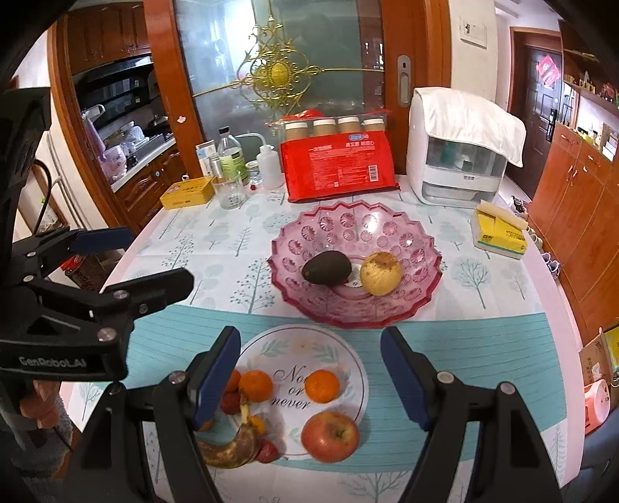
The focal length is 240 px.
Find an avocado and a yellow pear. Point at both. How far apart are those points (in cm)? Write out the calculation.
Avocado: pixel (327, 267), depth ≈ 37.2 cm
Yellow pear: pixel (380, 273), depth ≈ 34.2 cm
Offset in the image plane ≈ 7.8 cm
Depth offset = 37.2 − 34.2 = 3.0 cm
Straight-line distance = √(offset in the image plane² + depth offset²) = √(7.8² + 3.0²) = 8.4 cm
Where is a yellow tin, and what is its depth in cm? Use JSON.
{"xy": [188, 192], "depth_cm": 63.6}
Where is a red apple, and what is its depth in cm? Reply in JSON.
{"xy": [330, 436], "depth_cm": 20.8}
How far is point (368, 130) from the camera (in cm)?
51.4
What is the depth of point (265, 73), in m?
0.51
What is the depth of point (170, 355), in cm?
33.9
